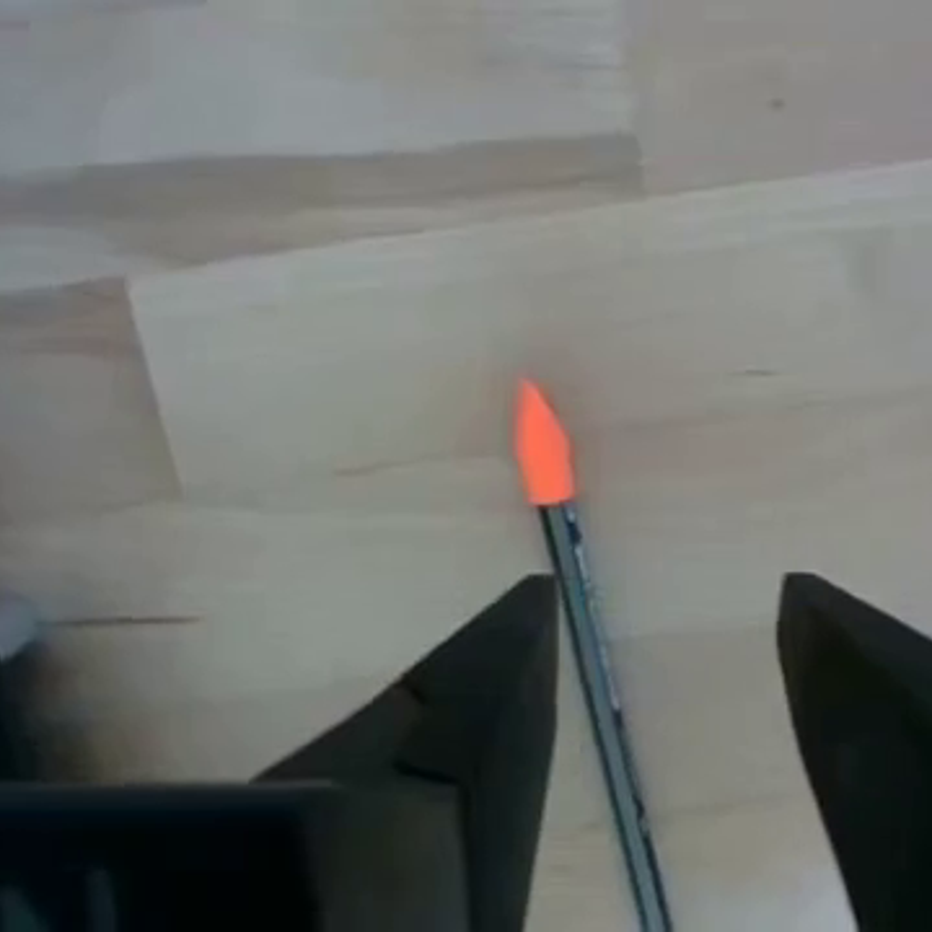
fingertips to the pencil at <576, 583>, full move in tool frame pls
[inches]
0.5 inches to the left; 1.3 inches down; 2.9 inches forward.
